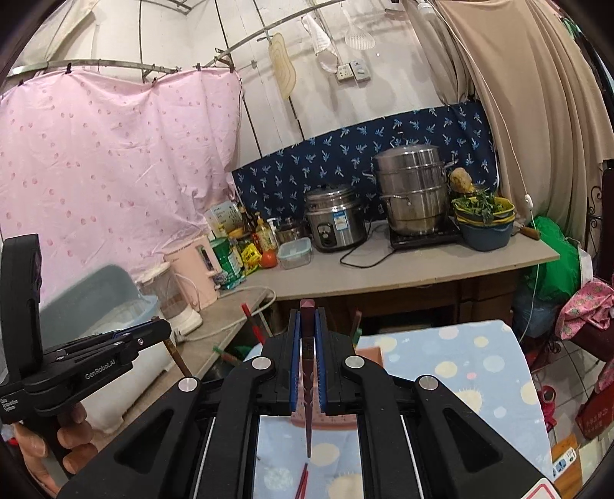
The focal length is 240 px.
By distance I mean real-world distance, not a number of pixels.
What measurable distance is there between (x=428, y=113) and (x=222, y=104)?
1108 mm

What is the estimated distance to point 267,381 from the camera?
0.073 metres

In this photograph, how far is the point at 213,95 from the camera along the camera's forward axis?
102.7 cm

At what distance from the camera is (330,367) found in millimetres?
78

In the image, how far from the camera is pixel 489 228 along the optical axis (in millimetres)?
594

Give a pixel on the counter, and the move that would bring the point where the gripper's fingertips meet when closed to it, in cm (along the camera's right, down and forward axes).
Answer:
(403,273), offset (30.0, 1.1, 58.6)

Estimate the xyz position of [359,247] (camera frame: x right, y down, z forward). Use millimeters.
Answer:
(218, -46, 1004)

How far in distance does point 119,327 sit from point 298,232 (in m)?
0.927

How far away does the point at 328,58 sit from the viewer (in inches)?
31.26

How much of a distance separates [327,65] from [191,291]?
44.47 inches

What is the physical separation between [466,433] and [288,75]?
122.3cm

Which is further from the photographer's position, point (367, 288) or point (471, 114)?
point (471, 114)

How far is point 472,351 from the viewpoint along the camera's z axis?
1.252ft

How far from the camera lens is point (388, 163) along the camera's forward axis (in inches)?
30.15

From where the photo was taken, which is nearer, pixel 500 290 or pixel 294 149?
pixel 500 290

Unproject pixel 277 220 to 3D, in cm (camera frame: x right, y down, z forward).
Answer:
(-18.1, -22.2, 137.3)

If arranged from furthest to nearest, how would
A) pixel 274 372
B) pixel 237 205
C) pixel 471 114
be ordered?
pixel 237 205
pixel 471 114
pixel 274 372

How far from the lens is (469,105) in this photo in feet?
2.544
